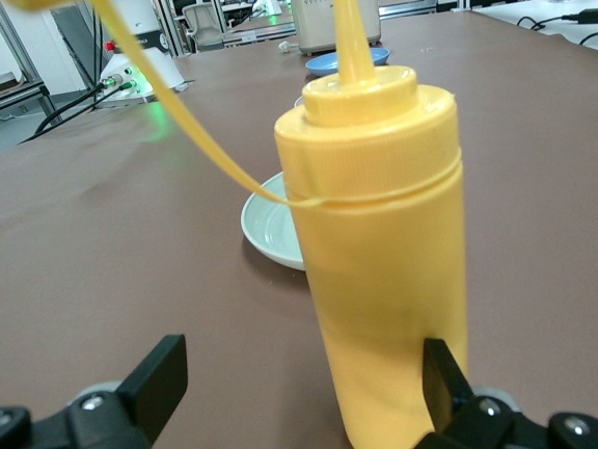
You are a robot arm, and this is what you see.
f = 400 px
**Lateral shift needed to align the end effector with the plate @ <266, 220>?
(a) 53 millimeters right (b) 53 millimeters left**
b

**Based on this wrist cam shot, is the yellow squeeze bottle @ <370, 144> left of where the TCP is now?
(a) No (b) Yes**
a

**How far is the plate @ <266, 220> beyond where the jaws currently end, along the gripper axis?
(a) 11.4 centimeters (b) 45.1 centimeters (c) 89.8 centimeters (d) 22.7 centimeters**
d

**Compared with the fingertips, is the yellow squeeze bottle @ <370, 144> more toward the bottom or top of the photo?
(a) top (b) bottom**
a

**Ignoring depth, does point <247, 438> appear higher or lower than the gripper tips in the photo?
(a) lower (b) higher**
a

